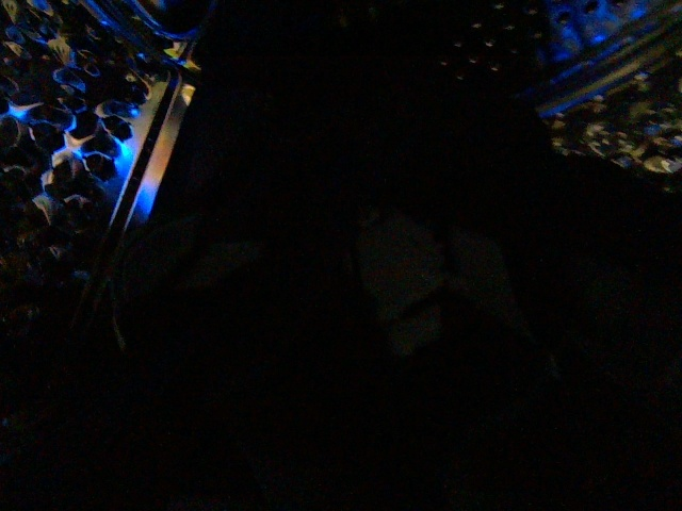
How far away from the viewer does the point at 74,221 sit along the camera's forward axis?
0.23 meters

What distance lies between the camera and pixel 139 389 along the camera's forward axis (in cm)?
7.2

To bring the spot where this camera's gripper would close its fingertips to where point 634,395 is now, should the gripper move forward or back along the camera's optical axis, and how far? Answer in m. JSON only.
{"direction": "back", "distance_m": 0.028}

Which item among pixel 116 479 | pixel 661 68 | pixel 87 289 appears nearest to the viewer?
pixel 116 479

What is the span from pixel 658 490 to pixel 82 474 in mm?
88

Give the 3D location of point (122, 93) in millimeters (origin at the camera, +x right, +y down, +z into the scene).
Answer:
(-140, -108, 269)

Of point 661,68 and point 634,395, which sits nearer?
point 634,395

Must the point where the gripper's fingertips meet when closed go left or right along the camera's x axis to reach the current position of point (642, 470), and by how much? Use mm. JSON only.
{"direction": "right", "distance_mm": 41}

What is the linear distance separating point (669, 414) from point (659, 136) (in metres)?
0.29

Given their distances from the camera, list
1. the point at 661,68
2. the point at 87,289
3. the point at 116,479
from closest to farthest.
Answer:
the point at 116,479 < the point at 87,289 < the point at 661,68

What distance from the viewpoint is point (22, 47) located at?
0.745ft

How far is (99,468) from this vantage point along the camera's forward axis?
6.0 cm

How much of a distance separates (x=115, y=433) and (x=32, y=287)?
18.5 cm

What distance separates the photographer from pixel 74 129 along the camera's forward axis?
240mm

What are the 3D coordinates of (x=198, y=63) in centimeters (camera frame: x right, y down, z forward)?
(-9.7, -13.6, 29.0)

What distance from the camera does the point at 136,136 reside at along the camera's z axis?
0.26m

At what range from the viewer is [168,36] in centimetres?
28.0

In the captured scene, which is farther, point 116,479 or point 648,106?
point 648,106

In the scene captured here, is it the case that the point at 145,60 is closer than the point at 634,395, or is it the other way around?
the point at 634,395

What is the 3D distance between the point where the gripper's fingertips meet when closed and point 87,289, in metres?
0.19

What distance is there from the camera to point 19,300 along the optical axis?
0.657 feet

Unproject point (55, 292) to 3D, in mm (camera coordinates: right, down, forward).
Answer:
(-144, 15, 213)

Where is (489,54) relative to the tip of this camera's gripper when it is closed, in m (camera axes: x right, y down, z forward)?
(0.099, -0.170, 0.208)

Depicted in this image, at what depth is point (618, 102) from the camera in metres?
0.29

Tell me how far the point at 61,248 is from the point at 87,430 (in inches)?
7.62

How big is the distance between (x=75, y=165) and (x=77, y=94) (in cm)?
4.6

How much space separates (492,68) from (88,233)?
0.961 ft
